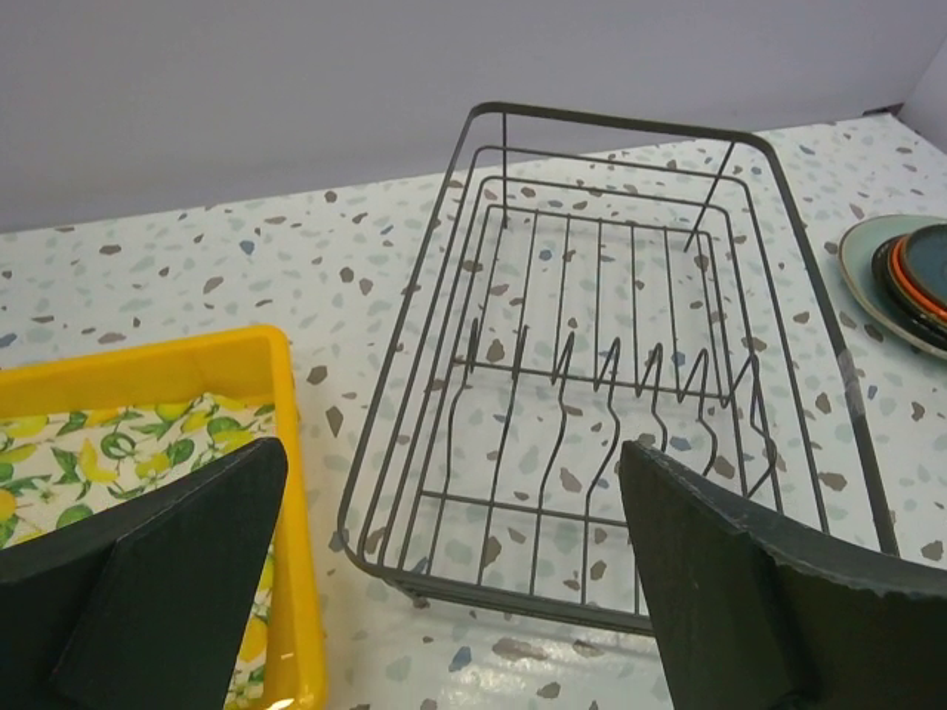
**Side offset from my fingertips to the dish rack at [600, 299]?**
Roughly 11 centimetres to the right.

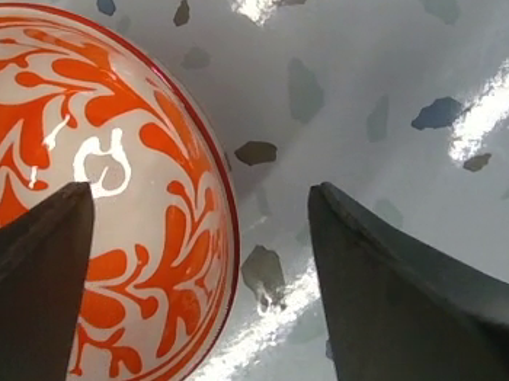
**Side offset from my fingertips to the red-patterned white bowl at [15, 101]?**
Roughly 6 centimetres to the left.

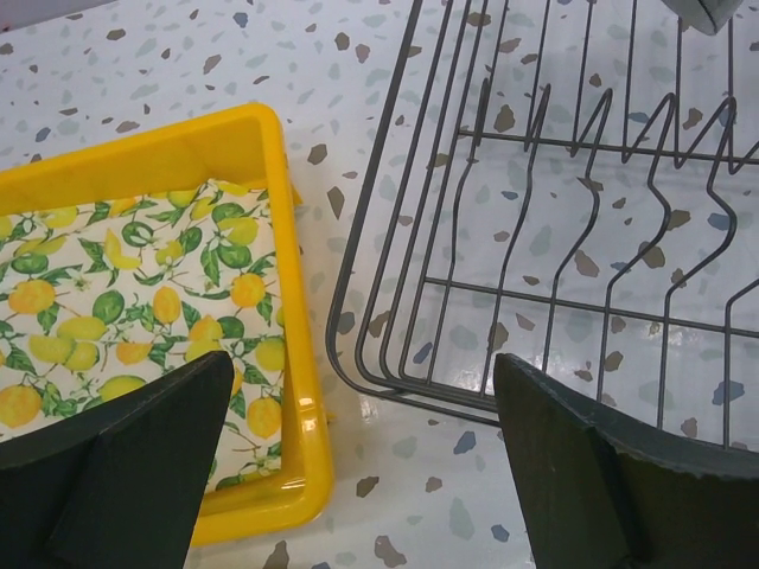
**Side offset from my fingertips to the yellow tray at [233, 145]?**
Roughly 9 centimetres to the left.

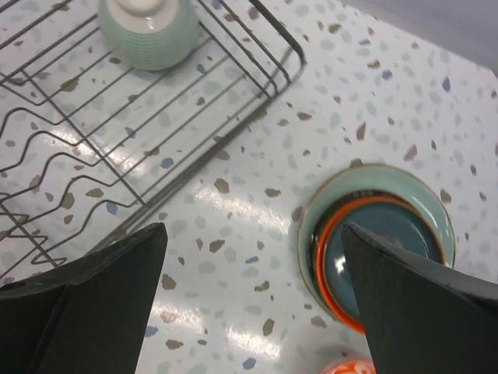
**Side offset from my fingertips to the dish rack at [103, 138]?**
Roughly 18 centimetres to the left.

